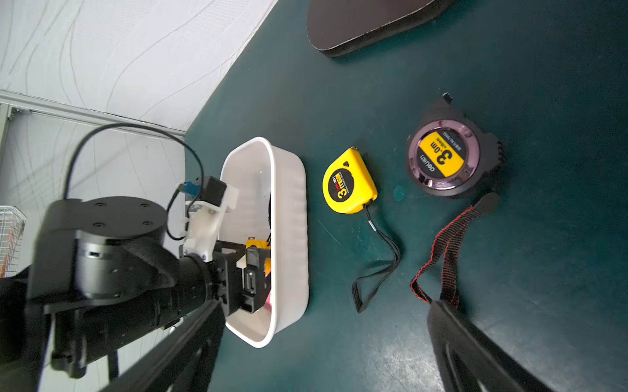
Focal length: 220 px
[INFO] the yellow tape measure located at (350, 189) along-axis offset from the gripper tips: 0.146 meters
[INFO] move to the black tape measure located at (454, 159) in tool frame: 0.094 meters to the right / 0.037 meters up / 0.087 meters forward
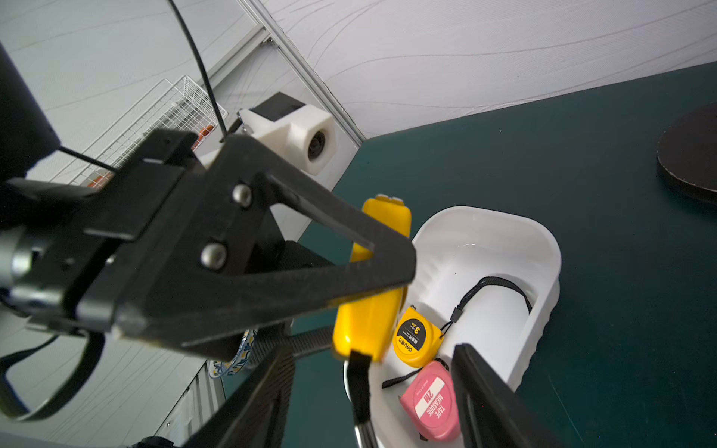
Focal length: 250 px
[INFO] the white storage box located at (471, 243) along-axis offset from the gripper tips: 0.244 meters
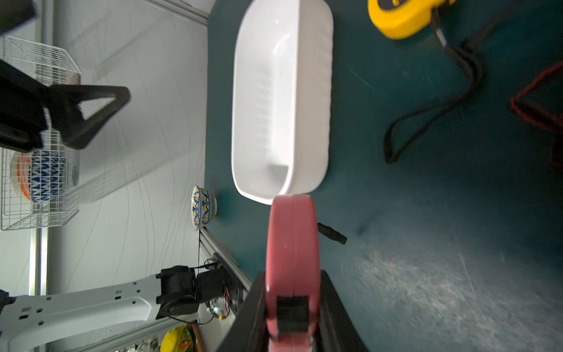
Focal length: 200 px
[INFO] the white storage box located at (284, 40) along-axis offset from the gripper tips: 0.310 meters
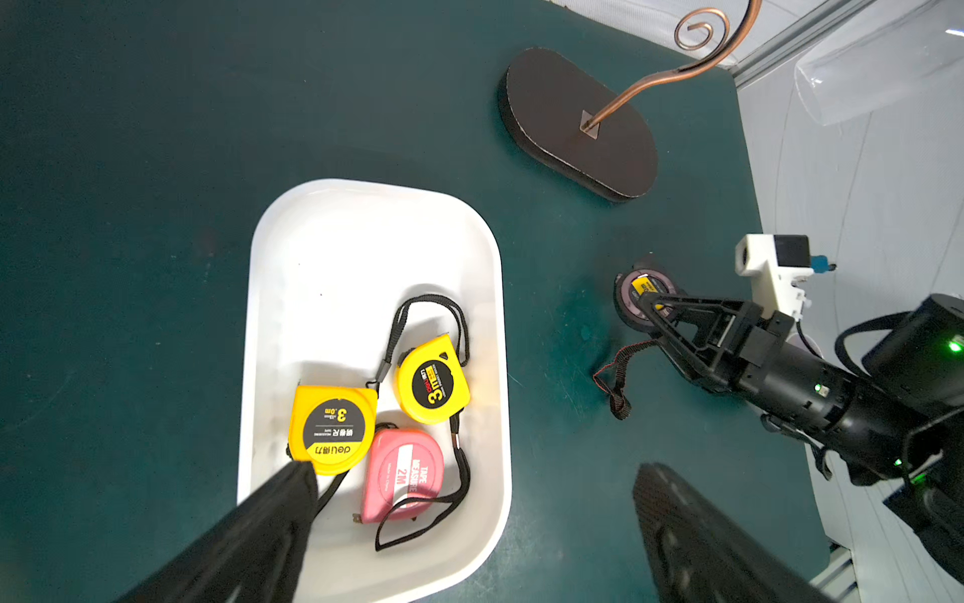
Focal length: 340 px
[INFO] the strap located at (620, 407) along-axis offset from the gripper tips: 0.199 meters
